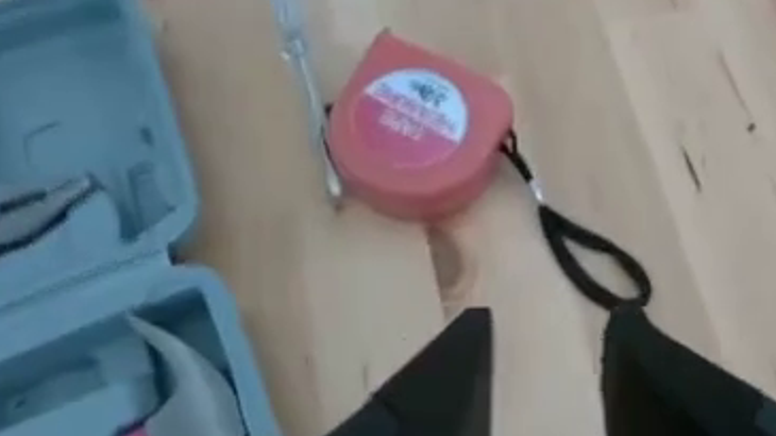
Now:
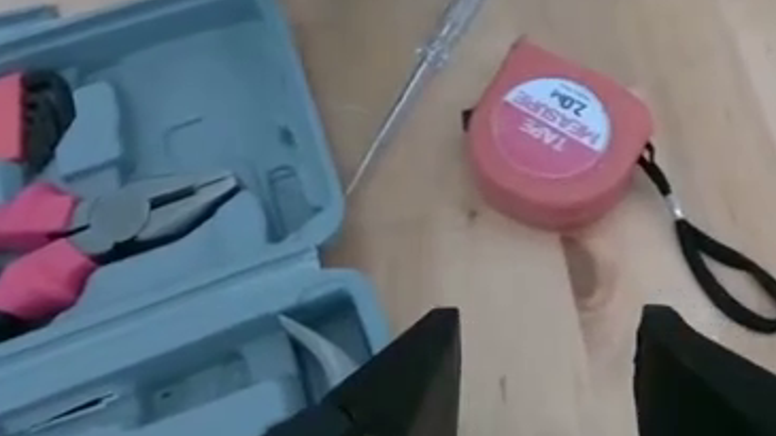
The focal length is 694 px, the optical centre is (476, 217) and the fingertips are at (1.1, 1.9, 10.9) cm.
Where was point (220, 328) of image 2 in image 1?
[65, 332]
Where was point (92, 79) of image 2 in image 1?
out of view
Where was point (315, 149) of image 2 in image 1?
[171, 149]
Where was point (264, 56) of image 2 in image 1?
[123, 57]
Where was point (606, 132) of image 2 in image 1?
[465, 122]
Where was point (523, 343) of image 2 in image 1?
[385, 334]
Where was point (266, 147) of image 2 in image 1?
[127, 147]
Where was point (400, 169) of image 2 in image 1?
[265, 165]
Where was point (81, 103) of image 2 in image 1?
out of view
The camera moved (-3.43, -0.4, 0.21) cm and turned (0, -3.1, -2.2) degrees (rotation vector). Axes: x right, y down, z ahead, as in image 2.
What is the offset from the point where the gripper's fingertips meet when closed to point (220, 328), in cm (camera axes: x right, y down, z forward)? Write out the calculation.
Same point in image 1: (65, 332)
Lens distortion: small
Without the rotation = (65, 332) rotated by (0, 3.1, 2.2) degrees = (110, 314)
Shift in x = 110 - 220 = -110 px
Pixels from centre = 110 - 476 = -366 px
Depth = (focal length * move right - pixels from centre * move ahead) / shift = (694 * (-3.43) - (-366) * 0.21) / (-110) = (-2380.42 - (-76.86)) / (-110) = -2303.56 / (-110) = 20.9 cm
Right of the camera = (x - centre x) * depth / focal length = (220 - 476) * 20.9 / 694 = -7.7 cm
Down from the camera = (y - centre y) * depth / focal length = (328 - 217) * 20.9 / 694 = 3.3 cm
Offset = (right, down, depth) - fingertips = (-7.7, 3.3, 20.9) - (1.1, 1.9, 10.9) = (-8.8, 1.4, 10.0) cm
Between the fingers? no
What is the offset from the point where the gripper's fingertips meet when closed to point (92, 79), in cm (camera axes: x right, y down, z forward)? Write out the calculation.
Same point in image 1: out of view, so can't triangulate
Depth by eye: about 26.4 cm
Right of the camera: about -14.8 cm
Down from the camera: about -5.3 cm
Offset = (right, down, depth) - fingertips = (-14.8, -5.3, 26.4) - (1.1, 1.9, 10.9) = (-15.9, -7.2, 15.5) cm
Between the fingers? no
